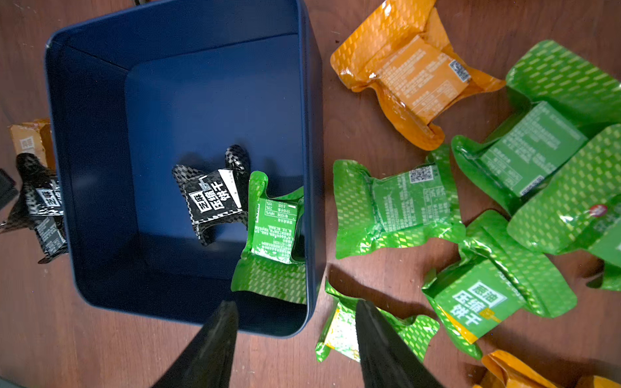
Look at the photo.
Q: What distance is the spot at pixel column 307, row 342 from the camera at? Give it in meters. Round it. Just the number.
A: 0.19
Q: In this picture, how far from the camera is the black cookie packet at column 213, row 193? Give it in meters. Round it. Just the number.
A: 0.17
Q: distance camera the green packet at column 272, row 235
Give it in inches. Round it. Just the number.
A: 6
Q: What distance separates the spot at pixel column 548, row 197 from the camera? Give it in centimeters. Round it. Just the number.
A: 13
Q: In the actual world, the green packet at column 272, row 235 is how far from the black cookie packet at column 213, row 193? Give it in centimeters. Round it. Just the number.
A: 5
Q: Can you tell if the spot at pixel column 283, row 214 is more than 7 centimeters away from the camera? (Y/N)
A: Y
